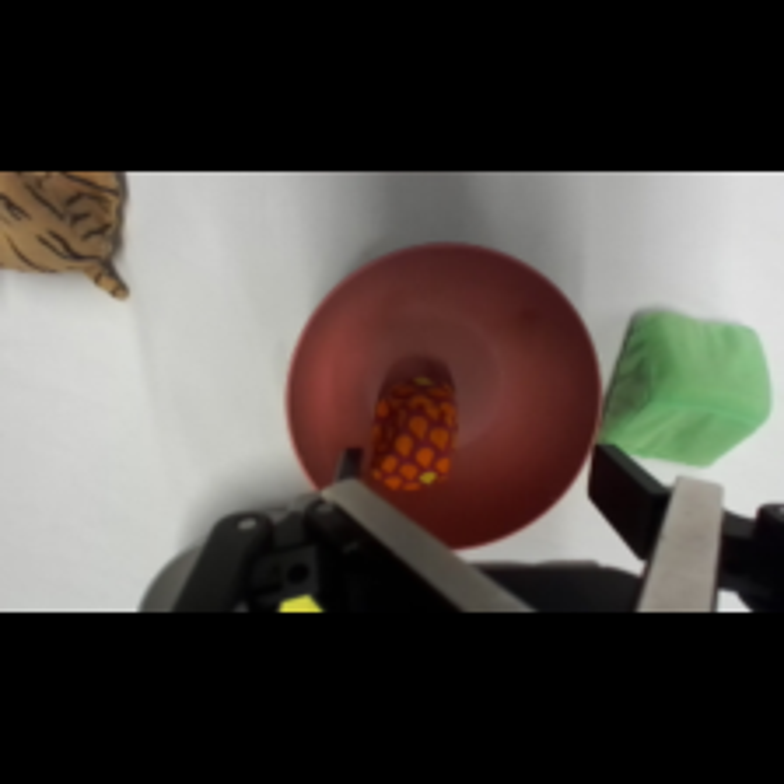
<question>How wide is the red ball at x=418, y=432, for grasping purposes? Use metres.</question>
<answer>about 0.049 m</answer>
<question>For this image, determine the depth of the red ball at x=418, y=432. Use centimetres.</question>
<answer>about 25.0 cm</answer>
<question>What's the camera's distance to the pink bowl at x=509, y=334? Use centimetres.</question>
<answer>about 26.8 cm</answer>
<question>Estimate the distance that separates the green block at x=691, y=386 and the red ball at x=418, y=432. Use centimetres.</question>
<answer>about 15.7 cm</answer>
